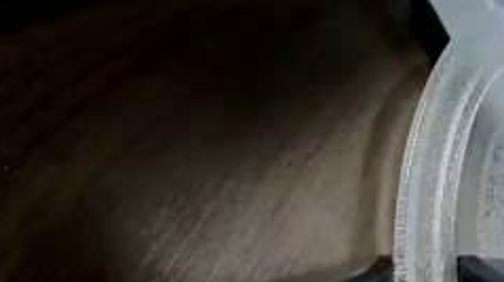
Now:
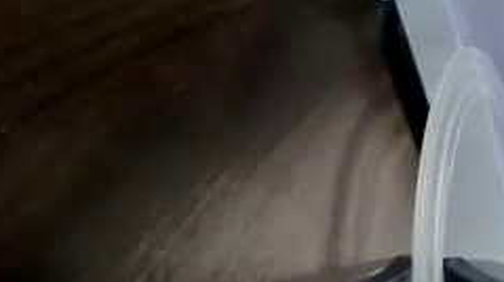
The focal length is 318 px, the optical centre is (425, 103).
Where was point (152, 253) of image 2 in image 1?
[161, 262]
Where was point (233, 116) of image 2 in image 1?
[237, 120]
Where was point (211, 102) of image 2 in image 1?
[211, 109]
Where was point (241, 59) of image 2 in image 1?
[240, 61]
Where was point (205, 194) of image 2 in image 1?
[215, 201]
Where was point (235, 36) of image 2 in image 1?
[230, 40]
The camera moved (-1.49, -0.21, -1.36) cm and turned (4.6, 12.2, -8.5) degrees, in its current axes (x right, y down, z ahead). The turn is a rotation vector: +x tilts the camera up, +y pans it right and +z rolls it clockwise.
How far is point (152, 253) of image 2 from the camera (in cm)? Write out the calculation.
In image 1: (161, 262)
Lens distortion: too large to triangulate
Estimated depth ≈ 5.1 cm
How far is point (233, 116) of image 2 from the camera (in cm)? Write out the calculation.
In image 1: (237, 120)
Lens distortion: too large to triangulate
Estimated depth ≈ 8.2 cm
